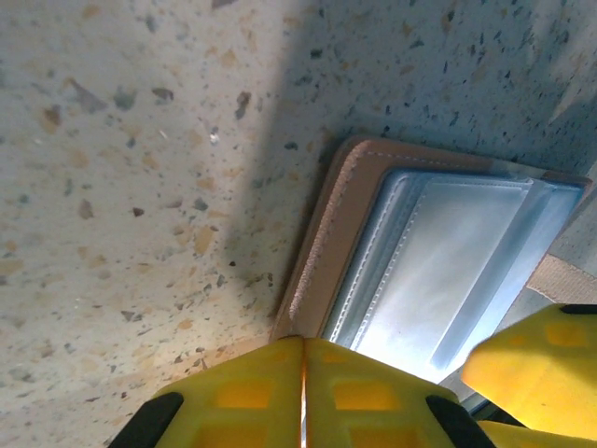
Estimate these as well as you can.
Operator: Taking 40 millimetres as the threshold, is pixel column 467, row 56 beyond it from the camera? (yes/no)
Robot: Yes
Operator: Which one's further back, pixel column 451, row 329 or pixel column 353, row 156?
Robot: Pixel column 451, row 329
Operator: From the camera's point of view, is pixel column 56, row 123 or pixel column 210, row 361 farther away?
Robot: Pixel column 210, row 361
